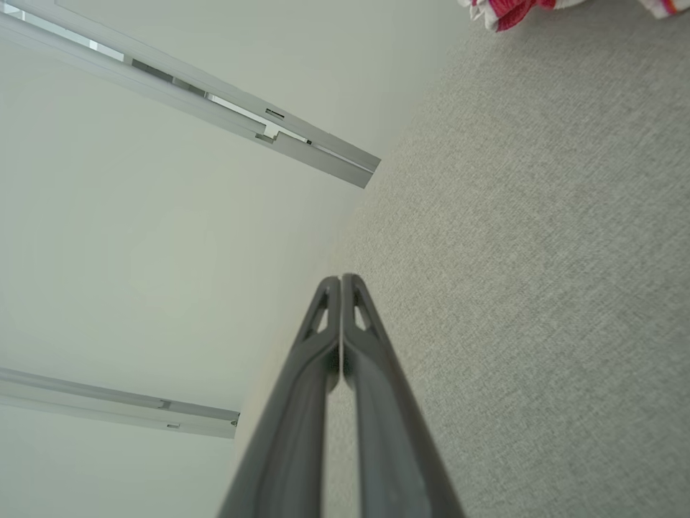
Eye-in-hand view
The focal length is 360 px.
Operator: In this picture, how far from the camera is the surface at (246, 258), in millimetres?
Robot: about 866mm
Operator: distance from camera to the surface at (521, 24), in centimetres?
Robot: about 25.3cm
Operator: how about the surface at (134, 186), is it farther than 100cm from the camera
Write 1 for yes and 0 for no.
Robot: 0
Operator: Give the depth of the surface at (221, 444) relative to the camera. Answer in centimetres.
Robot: about 113.3cm
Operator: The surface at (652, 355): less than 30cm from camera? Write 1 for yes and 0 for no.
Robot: 1
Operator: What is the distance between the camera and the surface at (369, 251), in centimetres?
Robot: about 34.9cm
